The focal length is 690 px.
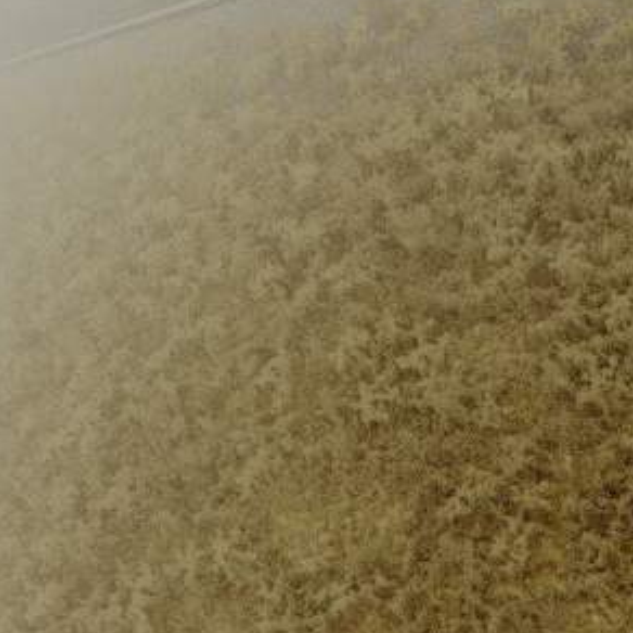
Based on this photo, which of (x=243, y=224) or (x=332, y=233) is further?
(x=243, y=224)

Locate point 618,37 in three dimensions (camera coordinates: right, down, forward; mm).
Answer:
(3612, -3421, 9729)

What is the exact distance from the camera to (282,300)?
9878mm

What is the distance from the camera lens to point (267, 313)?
9724 millimetres

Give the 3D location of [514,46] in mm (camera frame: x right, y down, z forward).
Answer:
(2654, -3762, 10732)

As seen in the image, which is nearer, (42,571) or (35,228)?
(42,571)

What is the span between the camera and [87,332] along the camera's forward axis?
11.5 m

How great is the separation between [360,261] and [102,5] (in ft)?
46.4

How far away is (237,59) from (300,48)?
4.86 ft

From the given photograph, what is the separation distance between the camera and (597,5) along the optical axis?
10.1m

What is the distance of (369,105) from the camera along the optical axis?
11028 mm

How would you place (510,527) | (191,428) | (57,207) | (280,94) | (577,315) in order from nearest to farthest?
(510,527) < (577,315) < (191,428) < (280,94) < (57,207)

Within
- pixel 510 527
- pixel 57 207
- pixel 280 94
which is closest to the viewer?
pixel 510 527

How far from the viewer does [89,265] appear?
11833mm

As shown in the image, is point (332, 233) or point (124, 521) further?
point (332, 233)

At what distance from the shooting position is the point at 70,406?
1050 centimetres

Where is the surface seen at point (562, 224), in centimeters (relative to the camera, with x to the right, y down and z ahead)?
(262, -99, 842)

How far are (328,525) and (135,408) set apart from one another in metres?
3.08

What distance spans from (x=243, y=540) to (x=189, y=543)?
677 mm

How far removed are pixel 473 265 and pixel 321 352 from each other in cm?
214

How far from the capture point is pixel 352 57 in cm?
1208

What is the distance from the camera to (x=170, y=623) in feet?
25.0

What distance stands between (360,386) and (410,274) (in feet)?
6.36
